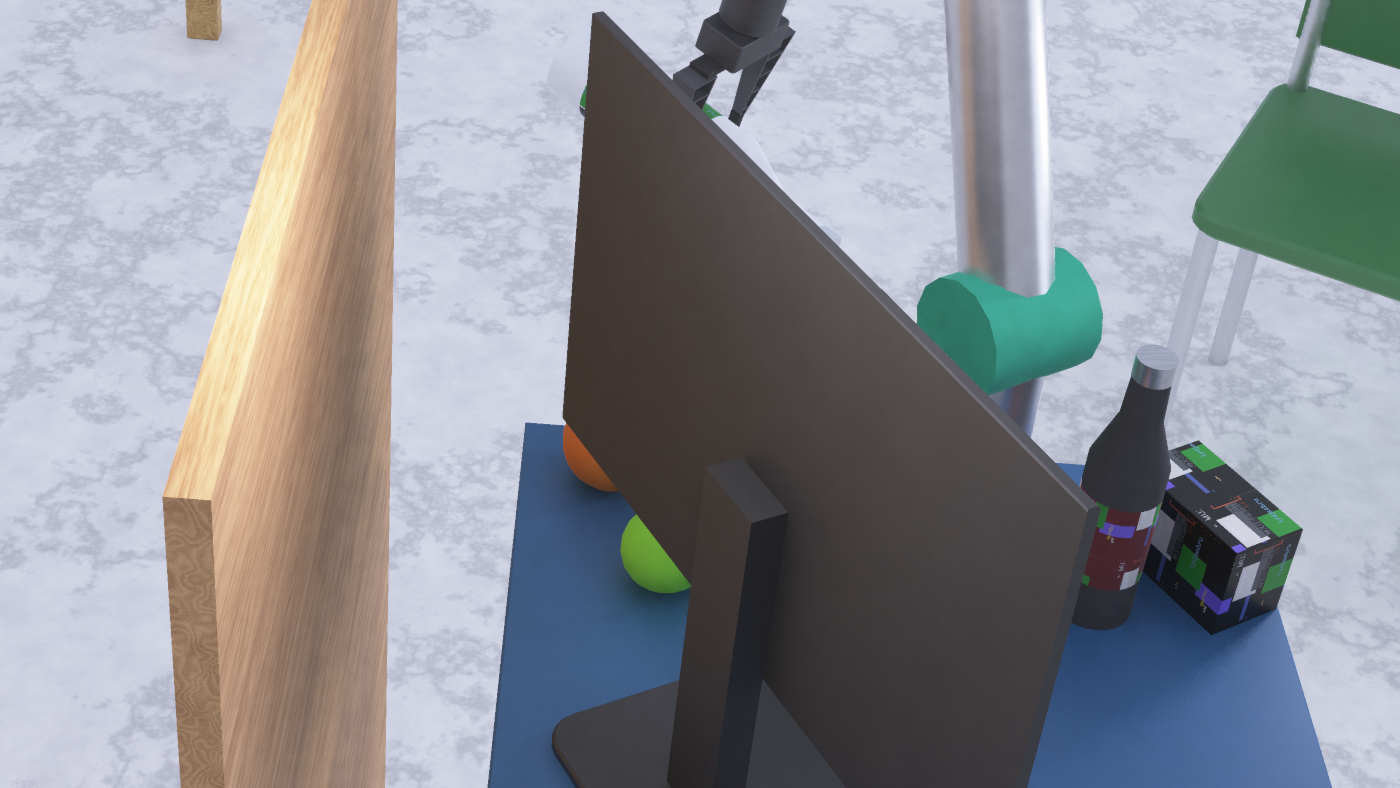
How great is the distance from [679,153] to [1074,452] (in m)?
1.86

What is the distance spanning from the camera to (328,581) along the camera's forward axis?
142.6 centimetres

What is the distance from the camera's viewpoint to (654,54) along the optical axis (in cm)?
389.0

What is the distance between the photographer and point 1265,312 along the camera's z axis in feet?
11.24

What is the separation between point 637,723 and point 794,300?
412 millimetres

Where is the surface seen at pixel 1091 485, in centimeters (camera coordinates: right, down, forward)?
(28.1, 6.6, 161.1)

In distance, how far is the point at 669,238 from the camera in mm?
1370

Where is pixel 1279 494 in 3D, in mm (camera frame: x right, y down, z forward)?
(792, 137, 3067)

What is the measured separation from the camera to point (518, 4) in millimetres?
3989

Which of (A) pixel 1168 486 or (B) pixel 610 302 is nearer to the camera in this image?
(B) pixel 610 302

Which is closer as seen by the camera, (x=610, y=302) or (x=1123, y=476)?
(x=610, y=302)

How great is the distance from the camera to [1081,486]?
5.343 feet

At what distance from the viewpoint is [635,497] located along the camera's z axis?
1504 mm

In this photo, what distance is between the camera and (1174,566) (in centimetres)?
169.7

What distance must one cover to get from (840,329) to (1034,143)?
1.441 ft

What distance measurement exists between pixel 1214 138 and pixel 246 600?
9.976ft

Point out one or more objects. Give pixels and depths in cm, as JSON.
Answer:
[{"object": "bottle", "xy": [1126, 491], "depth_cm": 159.4}]

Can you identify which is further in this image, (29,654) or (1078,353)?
(29,654)
